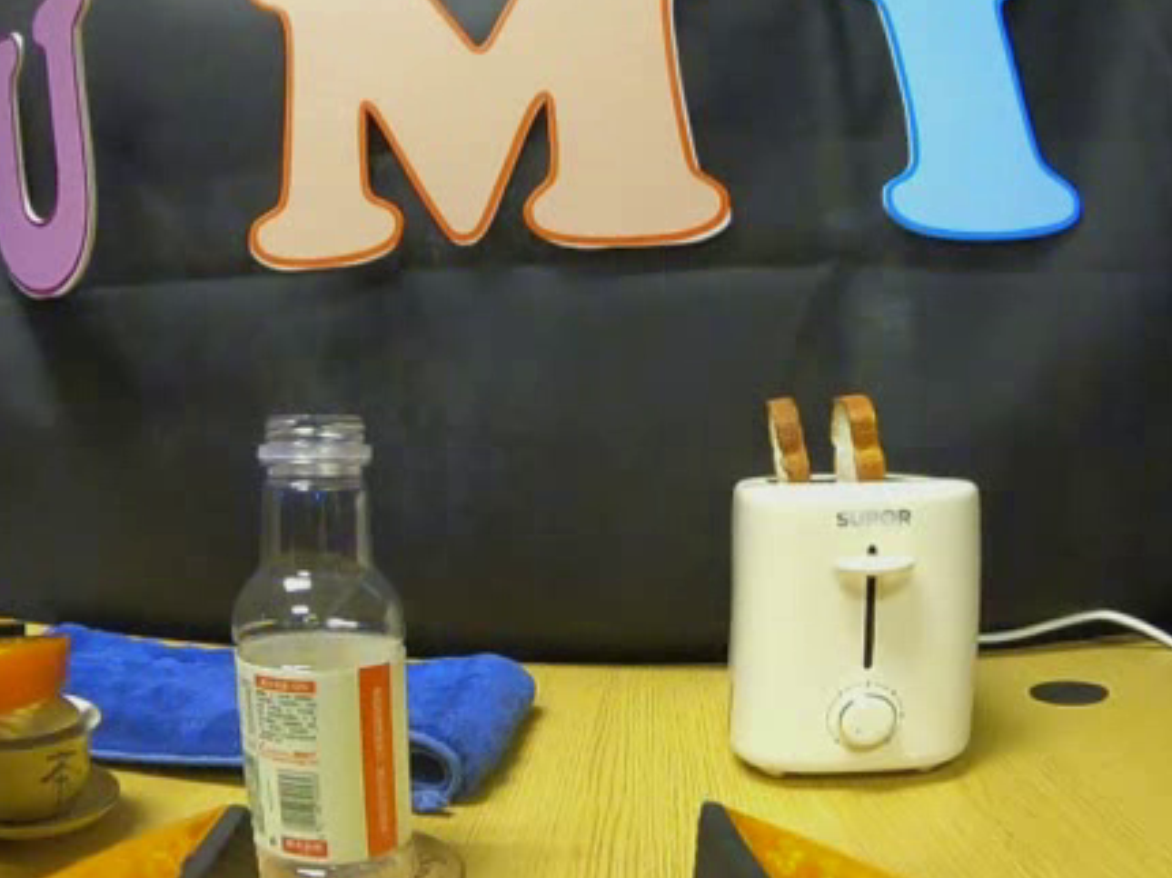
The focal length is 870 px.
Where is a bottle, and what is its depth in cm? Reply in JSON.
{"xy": [320, 699], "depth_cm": 28.3}
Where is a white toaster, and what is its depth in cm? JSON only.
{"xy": [854, 623], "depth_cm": 38.8}
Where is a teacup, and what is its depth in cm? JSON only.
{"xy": [14, 773], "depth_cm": 30.1}
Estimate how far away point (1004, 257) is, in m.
0.567
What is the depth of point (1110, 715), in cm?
42.2
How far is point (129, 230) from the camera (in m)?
0.698
